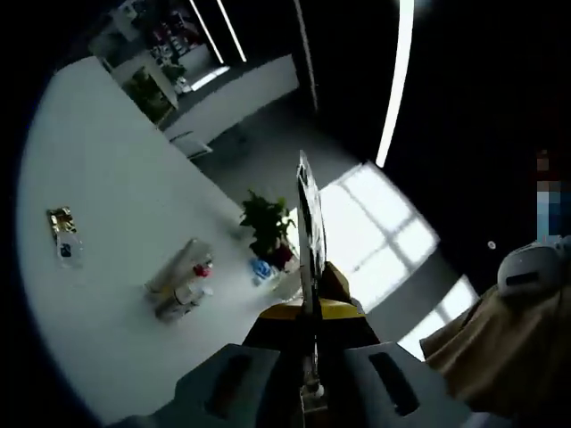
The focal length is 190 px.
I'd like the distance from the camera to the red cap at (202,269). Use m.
0.30
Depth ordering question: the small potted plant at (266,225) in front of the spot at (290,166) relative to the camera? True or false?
true
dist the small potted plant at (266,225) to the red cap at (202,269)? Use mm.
788
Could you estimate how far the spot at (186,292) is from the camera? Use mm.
247
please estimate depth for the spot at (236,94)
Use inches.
83
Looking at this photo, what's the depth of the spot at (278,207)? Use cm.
117
